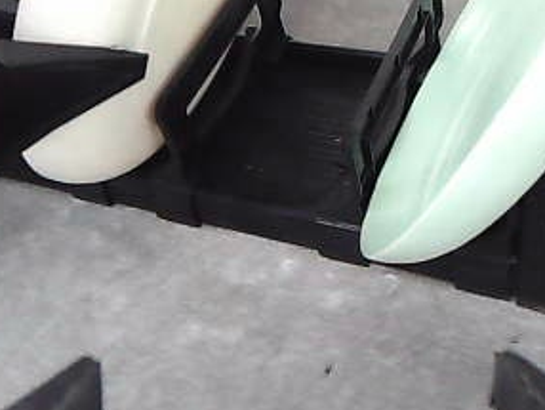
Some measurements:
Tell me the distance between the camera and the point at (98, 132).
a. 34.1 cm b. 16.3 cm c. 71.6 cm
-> a
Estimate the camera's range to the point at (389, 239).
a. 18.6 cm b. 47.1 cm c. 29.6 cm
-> c
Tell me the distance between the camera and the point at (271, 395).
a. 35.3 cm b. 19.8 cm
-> a
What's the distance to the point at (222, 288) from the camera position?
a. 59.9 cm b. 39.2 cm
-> b
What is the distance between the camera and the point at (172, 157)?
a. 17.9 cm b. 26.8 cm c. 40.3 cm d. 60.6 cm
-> c
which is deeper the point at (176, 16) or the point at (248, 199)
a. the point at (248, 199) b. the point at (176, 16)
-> a
